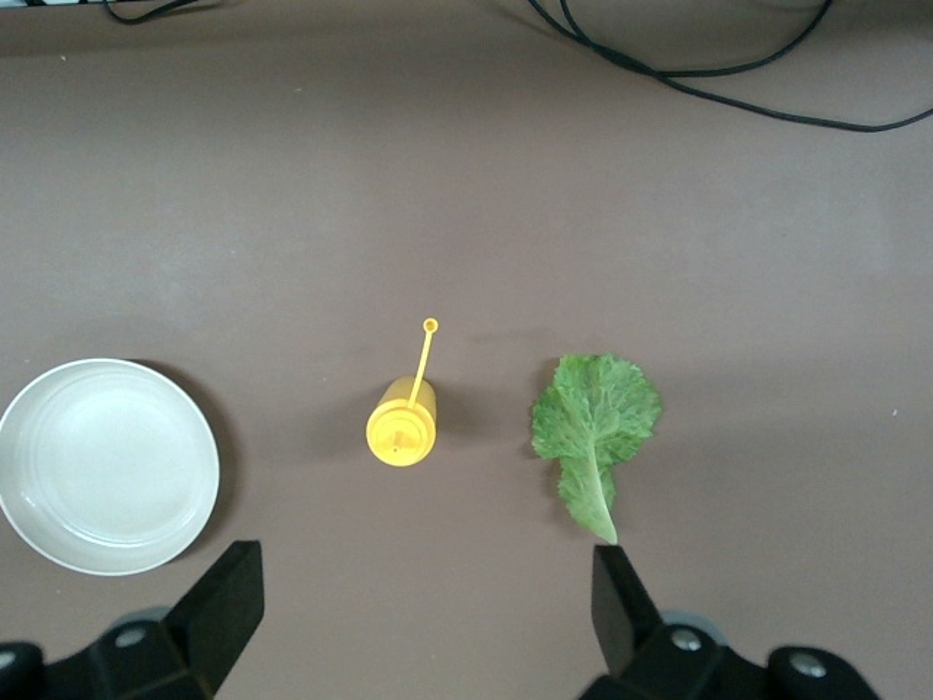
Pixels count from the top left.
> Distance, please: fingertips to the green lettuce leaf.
Distance is 37.7 centimeters.
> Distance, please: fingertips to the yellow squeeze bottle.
Distance is 21.7 centimeters.
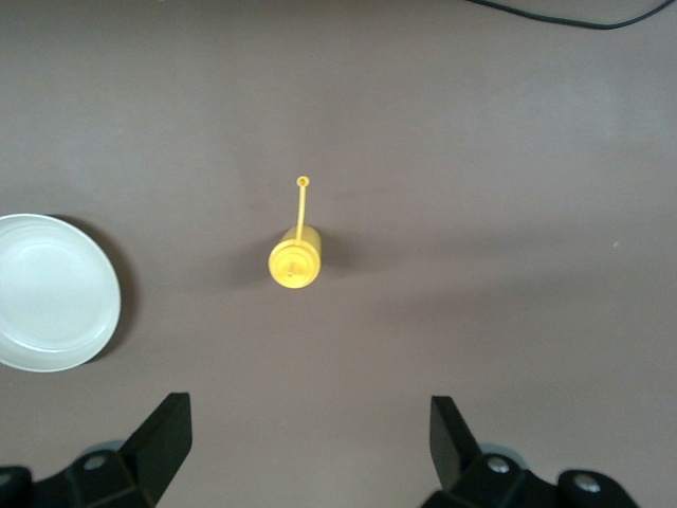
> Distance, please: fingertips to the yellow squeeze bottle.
Distance is 21.8 centimeters.
